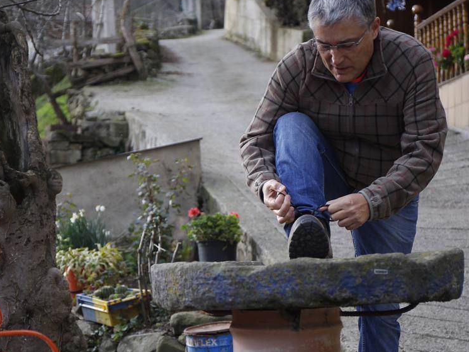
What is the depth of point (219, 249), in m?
6.81
